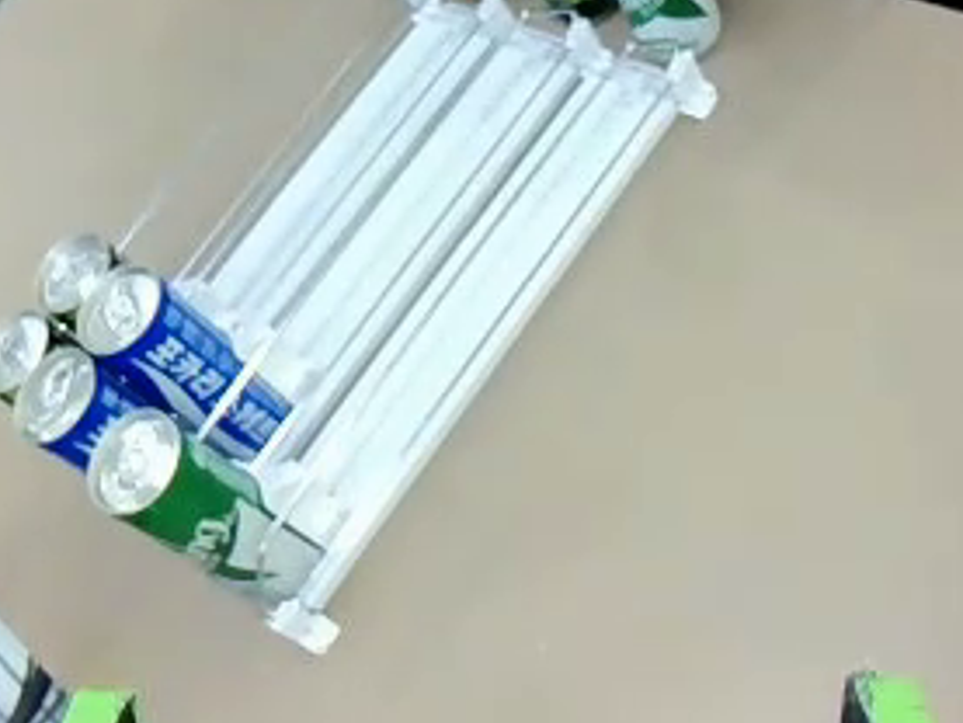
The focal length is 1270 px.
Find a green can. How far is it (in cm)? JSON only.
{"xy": [154, 474], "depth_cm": 54.7}
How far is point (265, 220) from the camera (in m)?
0.796
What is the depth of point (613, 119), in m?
0.725
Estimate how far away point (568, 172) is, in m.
0.720
